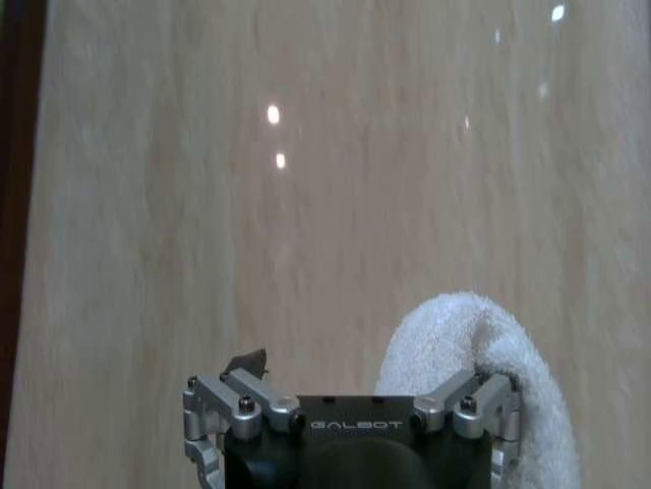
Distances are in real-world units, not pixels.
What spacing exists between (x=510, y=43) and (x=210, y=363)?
300mm

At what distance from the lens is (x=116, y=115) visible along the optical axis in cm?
26.1

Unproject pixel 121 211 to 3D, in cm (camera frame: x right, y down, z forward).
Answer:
(-16.0, -2.1, 25.5)

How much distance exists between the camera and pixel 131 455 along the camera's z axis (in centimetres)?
24.1

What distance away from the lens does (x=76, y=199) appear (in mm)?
254

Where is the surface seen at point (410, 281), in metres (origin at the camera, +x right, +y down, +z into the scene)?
(0.062, 0.019, 0.251)

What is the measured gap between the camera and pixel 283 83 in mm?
264

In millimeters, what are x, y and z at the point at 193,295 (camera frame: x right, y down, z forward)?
(-102, 27, 250)

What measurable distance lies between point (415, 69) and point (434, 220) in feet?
0.30

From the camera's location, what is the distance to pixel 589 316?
9.75 inches

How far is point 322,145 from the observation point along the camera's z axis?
0.852 feet

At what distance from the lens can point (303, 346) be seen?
249 millimetres

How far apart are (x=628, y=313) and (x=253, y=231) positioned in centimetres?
28.6

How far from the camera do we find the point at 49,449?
0.781 ft

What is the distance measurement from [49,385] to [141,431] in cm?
7.2

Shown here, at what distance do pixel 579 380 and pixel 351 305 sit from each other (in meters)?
0.17

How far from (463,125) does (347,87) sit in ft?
0.31

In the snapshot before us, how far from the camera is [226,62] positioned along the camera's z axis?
0.27 meters
